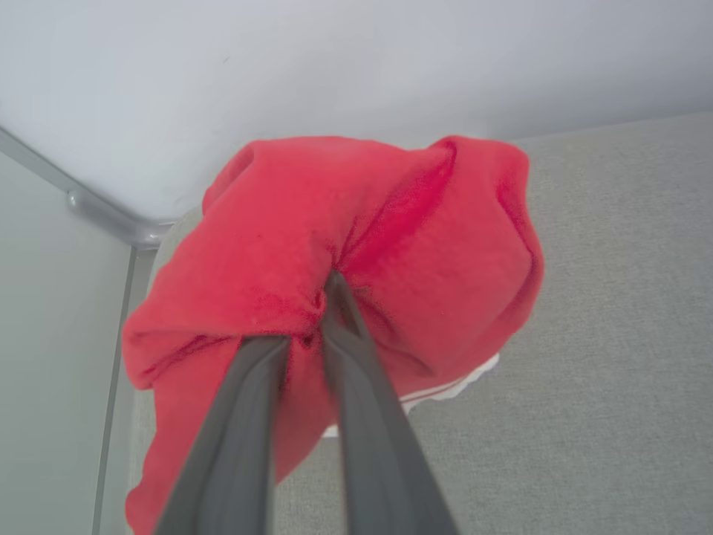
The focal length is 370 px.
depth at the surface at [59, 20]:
0.327 m
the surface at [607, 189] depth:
0.345 m
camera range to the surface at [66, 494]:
0.479 m
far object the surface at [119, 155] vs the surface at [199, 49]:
the surface at [119, 155]
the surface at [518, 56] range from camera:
0.434 m
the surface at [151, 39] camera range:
0.362 m
